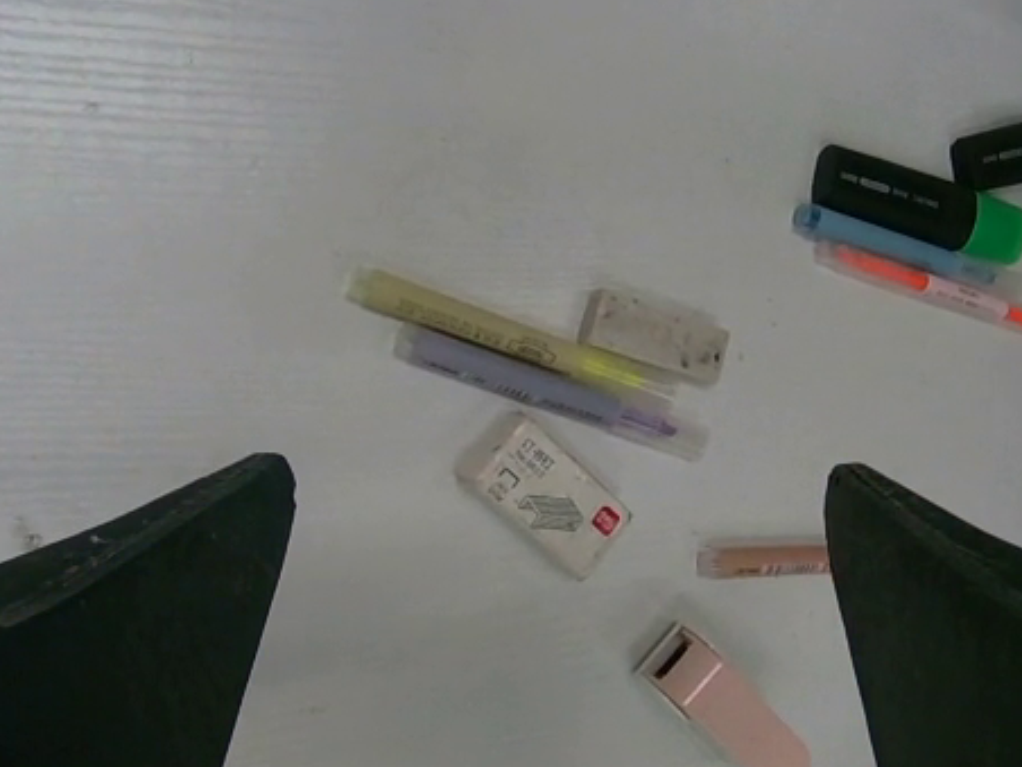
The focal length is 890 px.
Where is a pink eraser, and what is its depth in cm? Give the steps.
Pixel: (722, 707)
Opposite edges: (706, 738), (754, 687)
Span in the image = √((754 − 706)² + (738 − 687)²) = 70 px
Real span ≈ 2.4 cm
Depth = focal length × real span / span in the image = 890 × 2.4 / 70 = 30.5 cm
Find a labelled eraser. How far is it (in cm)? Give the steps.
Pixel: (541, 494)
Opposite edges: (479, 436), (608, 548)
Span in the image = √((608 − 479)² + (548 − 436)²) = 171 px
Real span ≈ 5.8 cm
Depth = focal length × real span / span in the image = 890 × 5.8 / 171 = 30.2 cm
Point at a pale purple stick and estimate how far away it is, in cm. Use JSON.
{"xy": [539, 385], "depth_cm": 29.9}
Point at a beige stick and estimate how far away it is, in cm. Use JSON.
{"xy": [471, 322], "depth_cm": 28.7}
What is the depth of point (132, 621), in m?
0.100
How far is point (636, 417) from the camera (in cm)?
31.4
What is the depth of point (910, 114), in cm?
36.8
